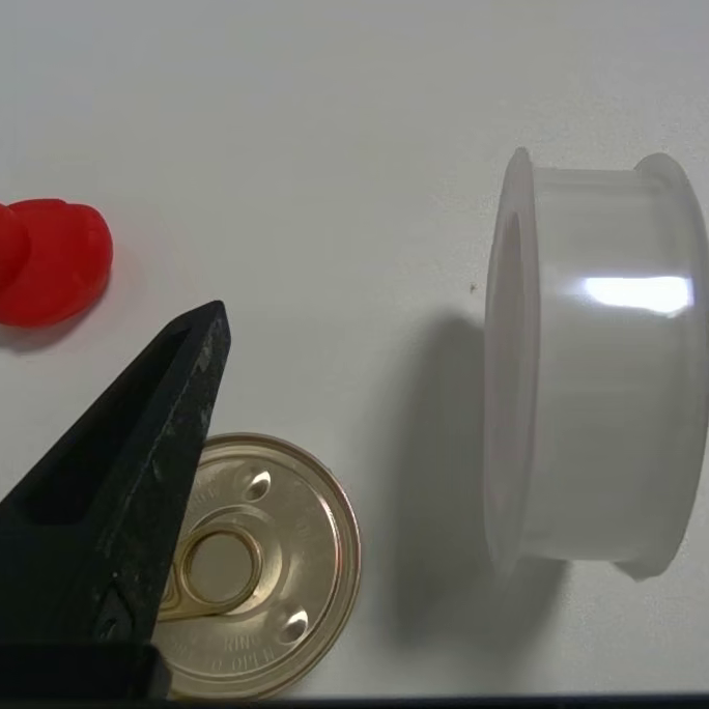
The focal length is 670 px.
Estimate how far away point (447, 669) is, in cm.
19.3
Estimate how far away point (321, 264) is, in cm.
24.4
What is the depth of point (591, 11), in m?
0.29
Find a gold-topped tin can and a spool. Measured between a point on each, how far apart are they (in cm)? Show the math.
Gold-topped tin can: pixel (259, 564), depth ~ 17.7 cm
Spool: pixel (600, 376), depth ~ 12.7 cm
Difference in the image plane ~ 9.3 cm
Depth difference = 17.7 - 12.7 = 5.0 cm
Straight-line distance = sqrt(difference in the image plane**2 + depth difference**2) = sqrt(9.3**2 + 5.0**2) = 10.6 cm
